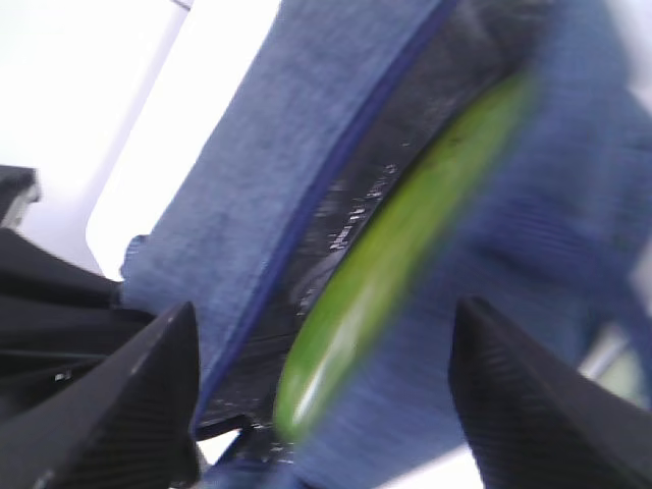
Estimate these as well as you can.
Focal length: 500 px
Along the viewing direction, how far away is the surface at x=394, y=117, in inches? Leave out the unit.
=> 5.8
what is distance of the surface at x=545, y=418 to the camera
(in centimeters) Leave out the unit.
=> 7.6
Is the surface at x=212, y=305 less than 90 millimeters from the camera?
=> no
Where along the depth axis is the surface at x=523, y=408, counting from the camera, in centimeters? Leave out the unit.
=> 8.4
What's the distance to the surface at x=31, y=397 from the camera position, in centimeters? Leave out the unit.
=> 19.2
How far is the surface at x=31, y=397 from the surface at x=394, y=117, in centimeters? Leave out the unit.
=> 17.1
